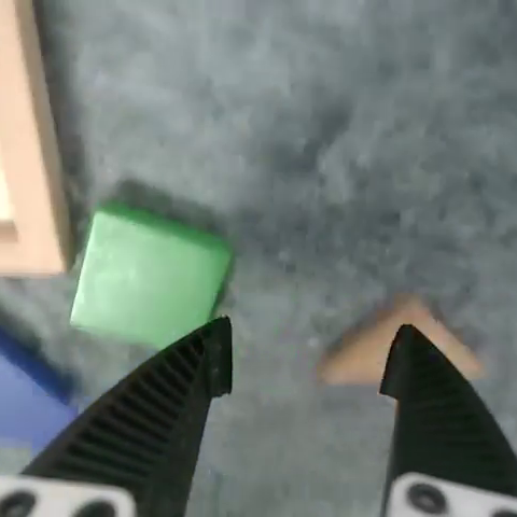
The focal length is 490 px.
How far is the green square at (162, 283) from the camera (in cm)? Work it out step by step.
Physical size ~ 3.5 cm
Edges: (84, 261), (216, 299)
Size in pixels = sqrt((216 - 84)**2 + (299 - 261)**2) = 137 px
Distance from the camera = focal length * physical size / size in pixels = 490 * 3.5 / 137 = 12.5 cm
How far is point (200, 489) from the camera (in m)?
0.168
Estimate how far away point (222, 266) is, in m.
0.125
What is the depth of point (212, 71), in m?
0.112
